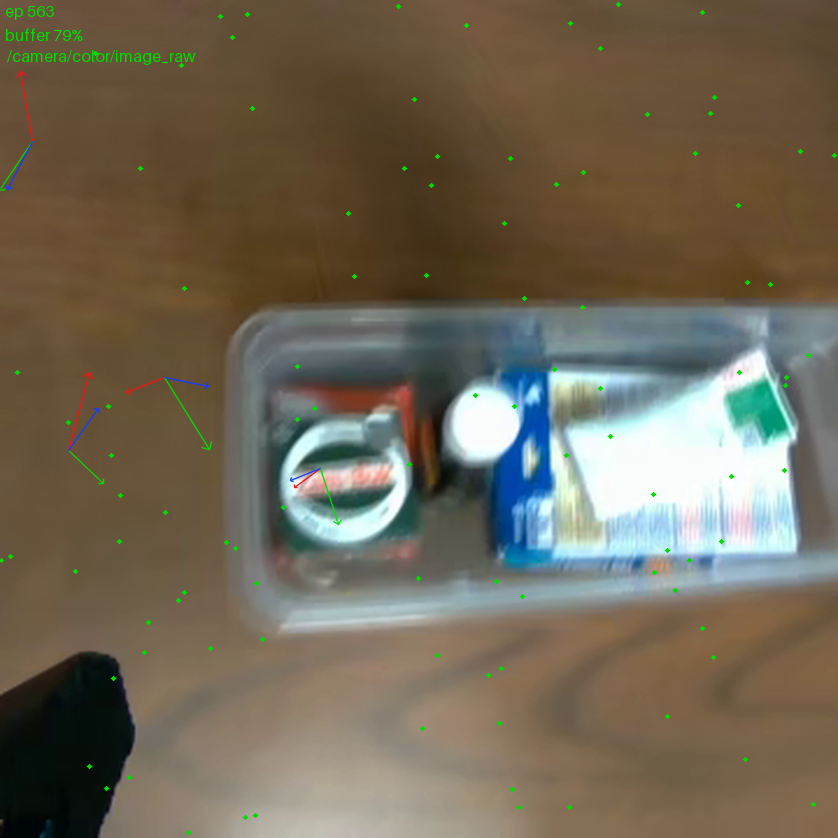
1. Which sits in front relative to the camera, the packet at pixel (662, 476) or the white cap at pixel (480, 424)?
the white cap
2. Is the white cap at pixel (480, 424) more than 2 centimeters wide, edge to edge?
yes
